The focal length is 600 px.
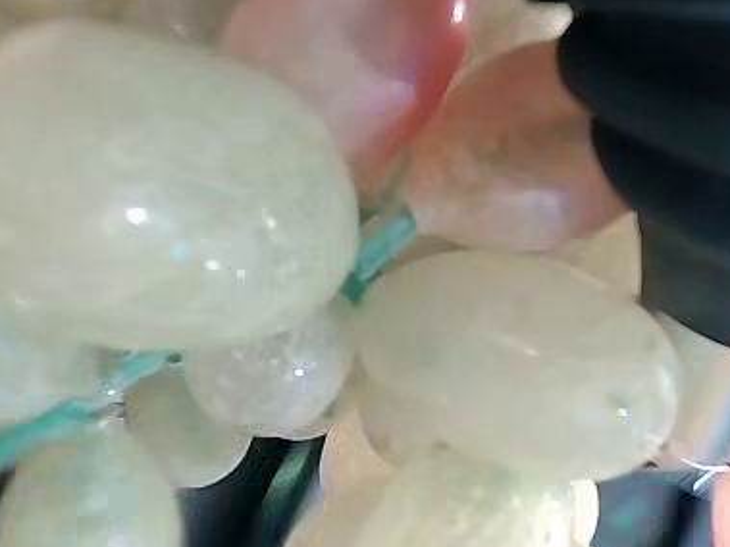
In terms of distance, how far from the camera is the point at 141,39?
66 millimetres

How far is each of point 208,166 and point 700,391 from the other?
0.06 meters

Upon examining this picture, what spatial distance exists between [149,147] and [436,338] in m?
0.04

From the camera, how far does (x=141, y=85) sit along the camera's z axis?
64mm

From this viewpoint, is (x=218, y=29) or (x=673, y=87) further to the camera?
(x=218, y=29)

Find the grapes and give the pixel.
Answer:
(133, 172)

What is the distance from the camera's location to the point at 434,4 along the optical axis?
0.227 ft

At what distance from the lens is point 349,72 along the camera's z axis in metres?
0.07

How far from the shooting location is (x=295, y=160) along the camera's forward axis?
64 millimetres

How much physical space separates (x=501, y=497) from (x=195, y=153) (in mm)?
51

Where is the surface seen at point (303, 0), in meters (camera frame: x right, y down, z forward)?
(-0.007, -0.030, 0.070)

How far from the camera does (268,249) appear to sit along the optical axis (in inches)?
2.49

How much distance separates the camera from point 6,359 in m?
0.07

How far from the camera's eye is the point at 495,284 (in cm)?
6.8

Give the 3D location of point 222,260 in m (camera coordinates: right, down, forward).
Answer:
(-0.015, -0.001, 0.063)

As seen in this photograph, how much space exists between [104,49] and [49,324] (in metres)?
0.03
